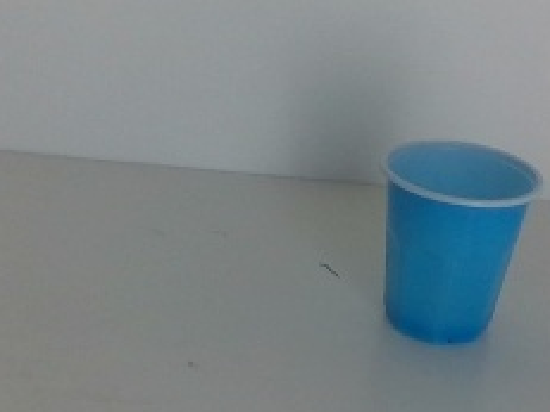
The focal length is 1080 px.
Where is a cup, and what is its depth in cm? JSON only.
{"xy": [453, 256], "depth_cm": 46.7}
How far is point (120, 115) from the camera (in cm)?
63.6
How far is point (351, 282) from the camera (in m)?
0.537
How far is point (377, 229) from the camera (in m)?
0.598
